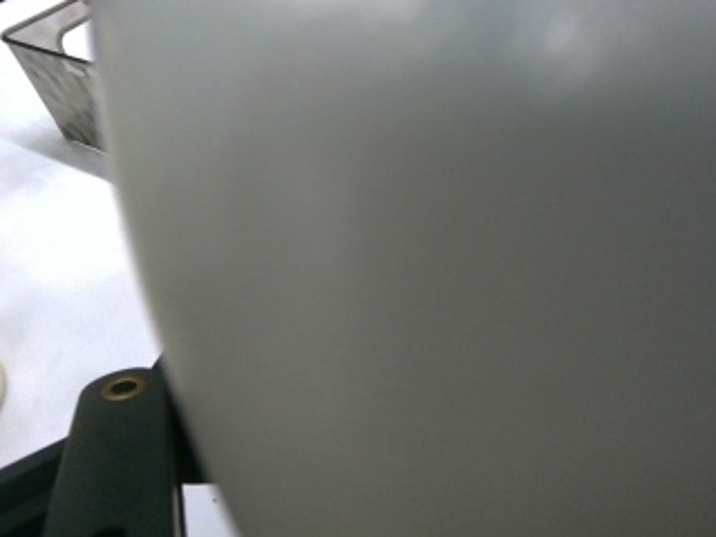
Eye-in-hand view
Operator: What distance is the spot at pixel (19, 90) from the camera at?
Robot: 39.7 centimetres.
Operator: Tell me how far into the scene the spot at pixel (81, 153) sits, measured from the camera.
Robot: 34.1 centimetres.
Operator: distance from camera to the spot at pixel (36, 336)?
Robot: 24.7 centimetres.
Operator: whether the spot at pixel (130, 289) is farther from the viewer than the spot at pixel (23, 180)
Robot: Nope.
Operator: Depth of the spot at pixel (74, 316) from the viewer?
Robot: 25.4 centimetres.
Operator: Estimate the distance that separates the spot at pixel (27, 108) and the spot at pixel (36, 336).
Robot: 23.4 centimetres.
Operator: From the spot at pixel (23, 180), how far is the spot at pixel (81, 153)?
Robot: 4.2 centimetres.
